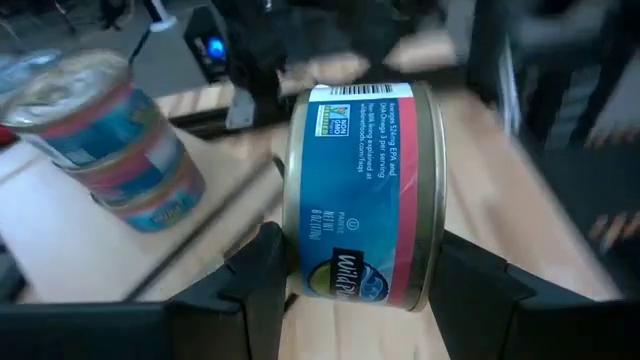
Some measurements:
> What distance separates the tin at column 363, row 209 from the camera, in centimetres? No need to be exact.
9cm.
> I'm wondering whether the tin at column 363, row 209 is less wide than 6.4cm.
yep
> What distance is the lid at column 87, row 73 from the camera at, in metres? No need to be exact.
It's roughly 0.22m from the lens.
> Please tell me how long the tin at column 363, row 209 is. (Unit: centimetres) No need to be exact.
Looks like 7cm.
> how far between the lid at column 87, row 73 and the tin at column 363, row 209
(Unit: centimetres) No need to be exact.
I get 23cm.
